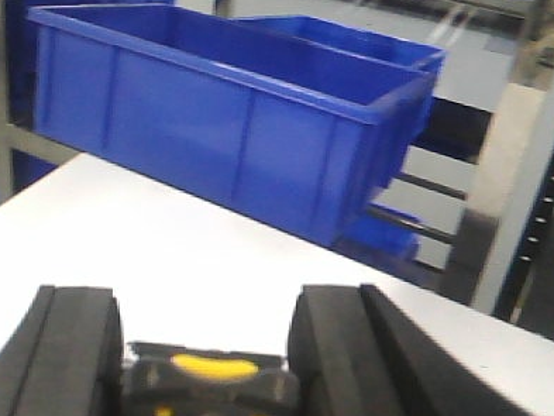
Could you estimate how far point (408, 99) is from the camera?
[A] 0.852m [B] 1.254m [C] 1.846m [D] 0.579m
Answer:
[A]
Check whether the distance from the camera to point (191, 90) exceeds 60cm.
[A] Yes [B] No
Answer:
[A]
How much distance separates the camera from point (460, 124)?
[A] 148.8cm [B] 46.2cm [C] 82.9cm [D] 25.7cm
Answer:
[A]
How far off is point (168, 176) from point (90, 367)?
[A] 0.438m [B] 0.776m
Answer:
[B]
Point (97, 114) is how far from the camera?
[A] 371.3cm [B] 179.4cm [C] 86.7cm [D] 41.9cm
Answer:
[C]
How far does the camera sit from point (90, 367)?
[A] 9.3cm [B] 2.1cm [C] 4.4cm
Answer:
[A]
